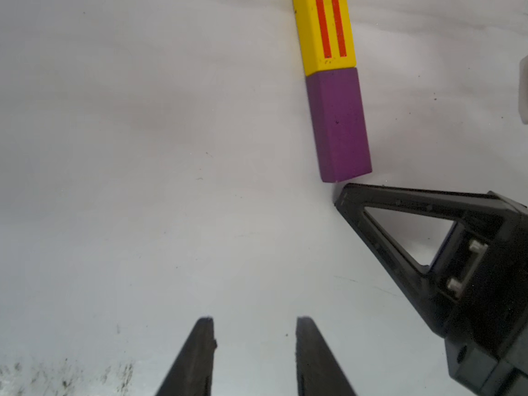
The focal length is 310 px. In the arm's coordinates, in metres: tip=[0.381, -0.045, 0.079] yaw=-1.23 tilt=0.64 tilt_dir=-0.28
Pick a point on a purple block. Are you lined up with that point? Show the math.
Purple block: at (339, 122)
Where the gripper would land if lowered straight down: (203, 273)
Offset right in the picture ~ 0.074 m
Offset up in the picture ~ 0.074 m
Picture right, in the arm's axes = (cos(yaw), sin(yaw)) = (cos(-1.23), sin(-1.23)) = (0.334, -0.942)
Picture up, in the arm's axes = (-sin(yaw), cos(yaw)) = (0.942, 0.334)
Move = offset right * picture right + offset up * picture up = 0.074 * (0.334, -0.942) + 0.074 * (0.942, 0.334) = (0.094, -0.045) m
Target = tip + move = (0.381, -0.045) + (0.094, -0.045) = (0.475, -0.090) m
Distance to move = sqrt(0.094**2 + (-0.045)**2) = 0.104 m
Lined up (within 0.02 m)? 0.104 >= 0.02, so no
